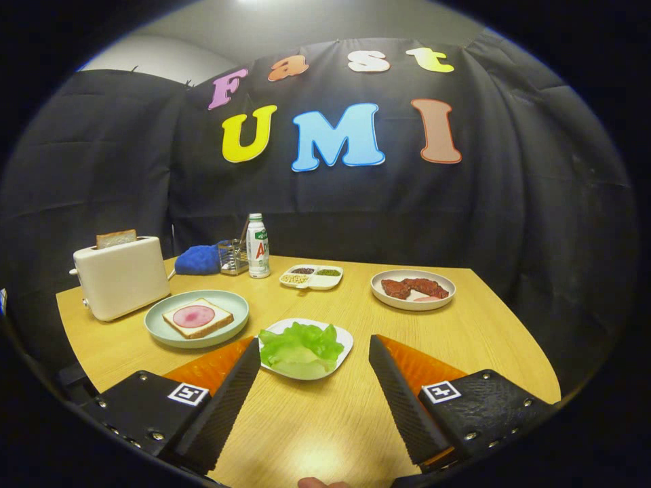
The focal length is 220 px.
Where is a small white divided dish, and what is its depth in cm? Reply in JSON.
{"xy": [312, 276], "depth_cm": 59.7}
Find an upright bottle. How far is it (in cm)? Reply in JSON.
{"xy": [258, 246], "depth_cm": 60.7}
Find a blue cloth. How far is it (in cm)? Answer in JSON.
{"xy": [197, 260], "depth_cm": 62.8}
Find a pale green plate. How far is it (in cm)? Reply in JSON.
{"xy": [166, 326], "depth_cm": 31.2}
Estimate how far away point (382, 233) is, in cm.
74.3
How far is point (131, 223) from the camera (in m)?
0.879
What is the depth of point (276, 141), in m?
0.800
